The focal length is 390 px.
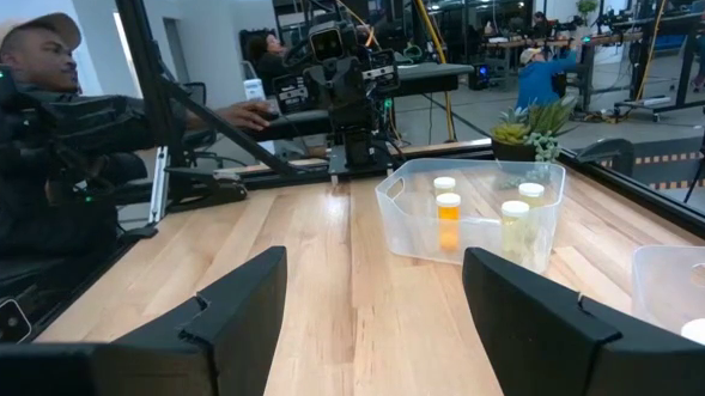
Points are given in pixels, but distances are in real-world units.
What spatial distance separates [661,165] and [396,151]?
3001 millimetres

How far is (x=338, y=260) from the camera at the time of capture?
0.469 meters

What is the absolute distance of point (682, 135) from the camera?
11.239ft

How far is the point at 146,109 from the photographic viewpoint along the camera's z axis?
673 mm

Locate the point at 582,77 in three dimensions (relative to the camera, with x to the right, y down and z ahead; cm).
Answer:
(256.7, -135.3, 435.9)

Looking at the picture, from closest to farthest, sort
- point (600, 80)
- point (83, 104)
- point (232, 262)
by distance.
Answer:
point (232, 262) → point (83, 104) → point (600, 80)

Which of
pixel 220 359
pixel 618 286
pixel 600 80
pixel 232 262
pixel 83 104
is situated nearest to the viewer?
pixel 220 359

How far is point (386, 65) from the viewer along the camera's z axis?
564 millimetres

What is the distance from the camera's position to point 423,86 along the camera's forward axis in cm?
115.1

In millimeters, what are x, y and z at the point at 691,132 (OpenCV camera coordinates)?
(2993, -582, 3470)

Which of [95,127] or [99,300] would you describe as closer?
[99,300]

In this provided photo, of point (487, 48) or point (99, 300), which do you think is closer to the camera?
point (99, 300)

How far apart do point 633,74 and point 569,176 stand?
453.3 centimetres

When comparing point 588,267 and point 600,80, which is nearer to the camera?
point 588,267

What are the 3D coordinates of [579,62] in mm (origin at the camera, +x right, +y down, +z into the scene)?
(2536, -1511, 4349)

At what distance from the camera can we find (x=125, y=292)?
0.446 meters

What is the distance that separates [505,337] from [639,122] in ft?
15.901

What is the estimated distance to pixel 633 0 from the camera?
3.941m

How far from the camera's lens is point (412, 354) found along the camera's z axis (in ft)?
1.040

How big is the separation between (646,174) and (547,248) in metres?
3.039

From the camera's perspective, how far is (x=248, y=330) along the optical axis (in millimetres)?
74

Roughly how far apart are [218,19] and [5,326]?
4.929 m

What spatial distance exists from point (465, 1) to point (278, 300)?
5.419m
